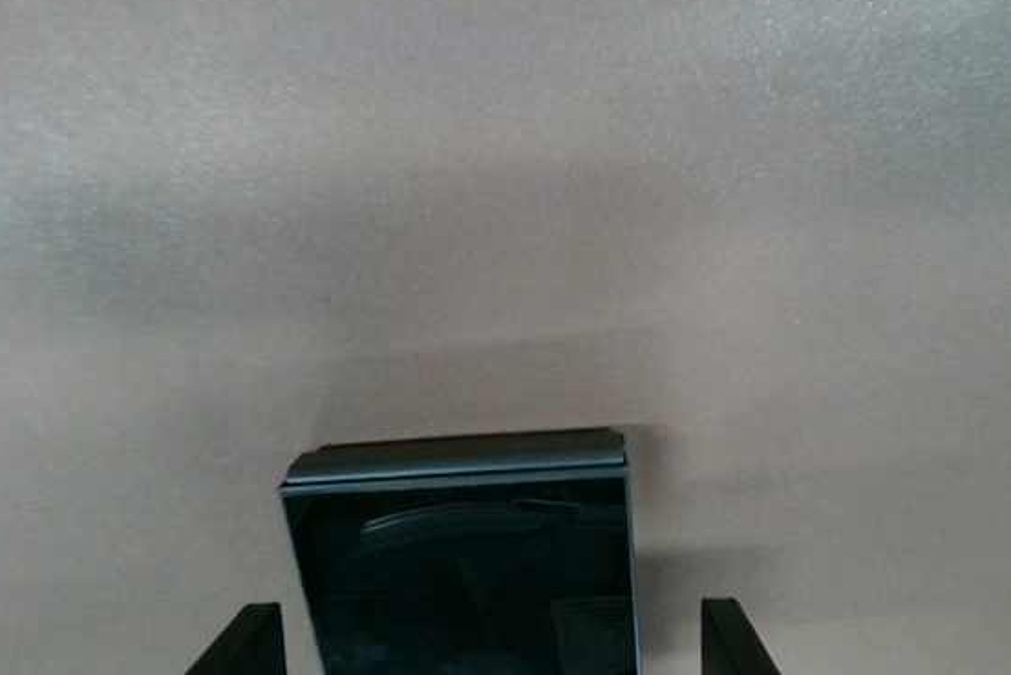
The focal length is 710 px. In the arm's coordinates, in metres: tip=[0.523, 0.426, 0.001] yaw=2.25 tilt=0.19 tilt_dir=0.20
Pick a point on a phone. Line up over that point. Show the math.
Phone: at (465, 562)
Spot straight below the gripper: (493, 613)
Error right in the image ≈ -0.002 m
Error up in the image ≈ 0.022 m
Image right, in the arm's axes = (cos(yaw), sin(yaw)) = (cos(2.25), sin(2.25)) = (-0.628, 0.778)
Image up, in the arm's axes = (-sin(yaw), cos(yaw)) = (-0.778, -0.628)
Move = error right × image right + error up × image up = -0.002 × (-0.628, 0.778) + 0.022 × (-0.778, -0.628) = (-0.016, -0.015) m
Goal = tip + move = (0.523, 0.426) + (-0.016, -0.015) = (0.507, 0.411) m
Distance to move = √((-0.016)² + (-0.015)²) = 0.022 m
Lined up before moving (within 0.02 m)? 0.022 ≥ 0.02, so no
